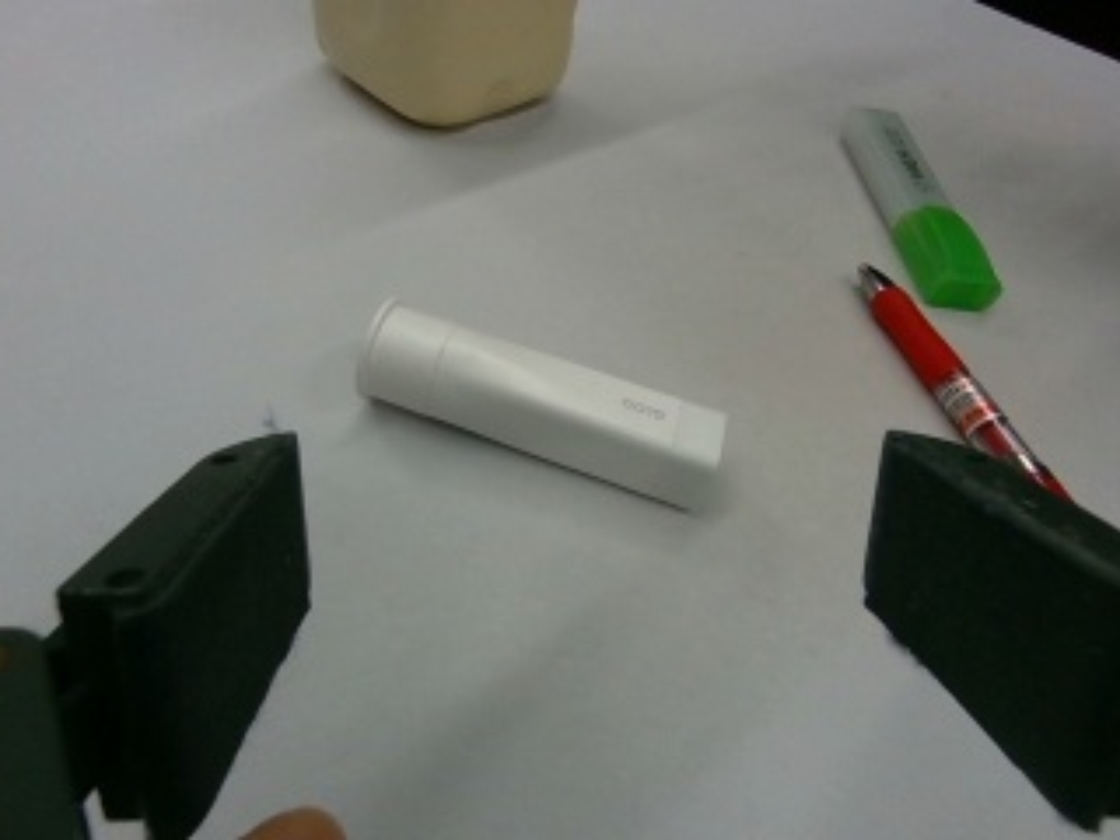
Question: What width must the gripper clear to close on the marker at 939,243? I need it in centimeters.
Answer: Roughly 2.2 centimeters.

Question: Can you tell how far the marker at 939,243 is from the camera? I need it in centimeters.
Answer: Approximately 26.3 centimeters.

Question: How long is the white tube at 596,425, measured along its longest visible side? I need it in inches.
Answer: It measures roughly 3.5 inches.

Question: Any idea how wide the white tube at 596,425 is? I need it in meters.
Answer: It's about 0.024 meters across.

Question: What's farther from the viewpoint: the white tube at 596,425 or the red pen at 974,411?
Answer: I'd go with the red pen.

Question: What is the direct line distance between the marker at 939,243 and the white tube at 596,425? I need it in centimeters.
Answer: 16.4 centimeters or so.

